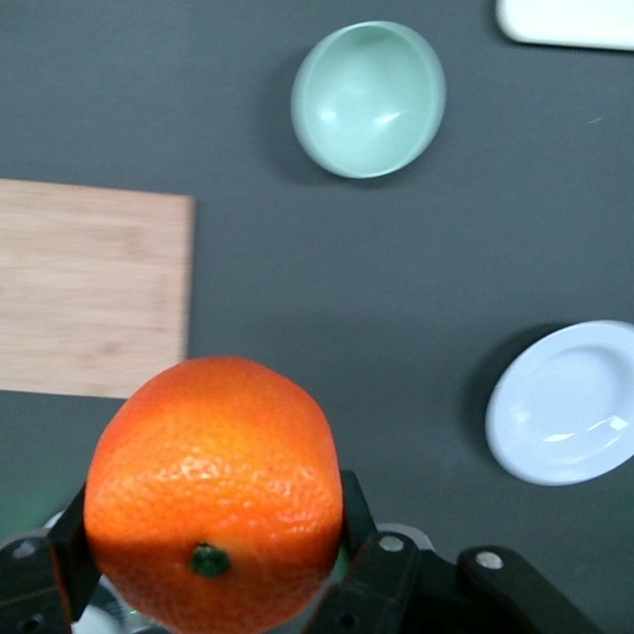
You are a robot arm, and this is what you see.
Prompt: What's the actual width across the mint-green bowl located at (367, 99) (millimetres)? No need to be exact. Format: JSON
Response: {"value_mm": 145}

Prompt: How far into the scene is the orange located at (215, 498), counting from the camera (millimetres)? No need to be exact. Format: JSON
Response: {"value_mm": 108}

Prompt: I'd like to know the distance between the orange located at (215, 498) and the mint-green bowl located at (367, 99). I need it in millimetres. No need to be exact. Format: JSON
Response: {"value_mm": 500}

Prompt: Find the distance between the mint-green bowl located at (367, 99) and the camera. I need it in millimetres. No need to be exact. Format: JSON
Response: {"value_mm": 516}

